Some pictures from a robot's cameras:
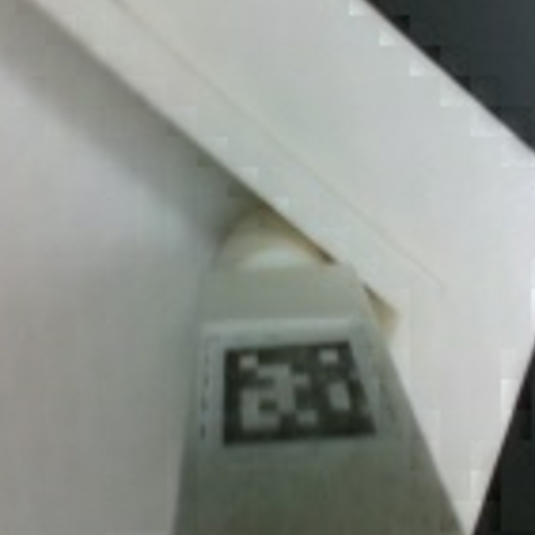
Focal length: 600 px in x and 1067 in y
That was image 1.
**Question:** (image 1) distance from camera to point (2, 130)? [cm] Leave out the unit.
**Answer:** 13.8

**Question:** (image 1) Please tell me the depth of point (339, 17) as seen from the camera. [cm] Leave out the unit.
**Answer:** 11.1

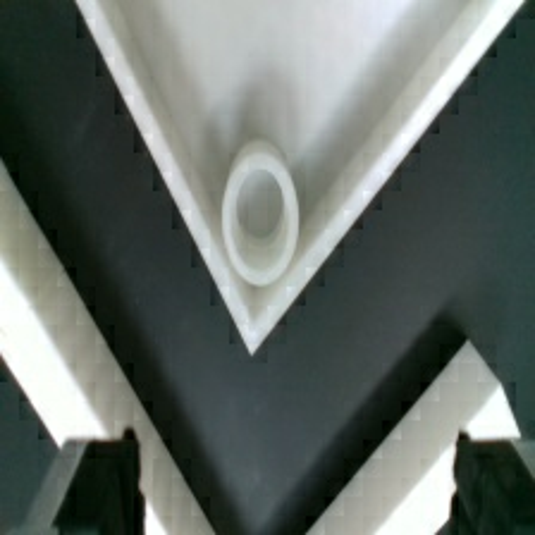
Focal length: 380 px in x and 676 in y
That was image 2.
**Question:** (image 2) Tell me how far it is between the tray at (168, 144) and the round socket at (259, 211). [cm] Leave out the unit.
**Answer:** 5.0

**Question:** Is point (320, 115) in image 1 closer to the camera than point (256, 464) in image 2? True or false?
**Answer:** True.

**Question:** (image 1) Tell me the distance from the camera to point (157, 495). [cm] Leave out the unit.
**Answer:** 15.1

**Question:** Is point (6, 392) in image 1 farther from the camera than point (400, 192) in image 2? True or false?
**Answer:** False.

